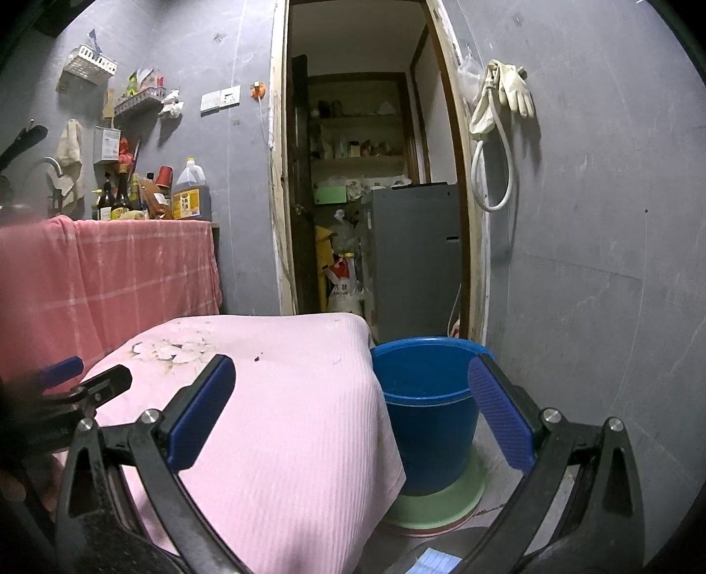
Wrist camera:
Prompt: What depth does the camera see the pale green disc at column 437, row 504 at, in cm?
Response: 39.1

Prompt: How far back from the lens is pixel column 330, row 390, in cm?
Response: 26.9

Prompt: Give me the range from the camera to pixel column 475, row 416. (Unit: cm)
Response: 39.7

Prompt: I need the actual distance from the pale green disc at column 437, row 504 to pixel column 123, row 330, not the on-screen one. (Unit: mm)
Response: 739

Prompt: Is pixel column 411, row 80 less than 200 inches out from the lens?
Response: yes

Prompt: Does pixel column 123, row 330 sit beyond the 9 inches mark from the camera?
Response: yes

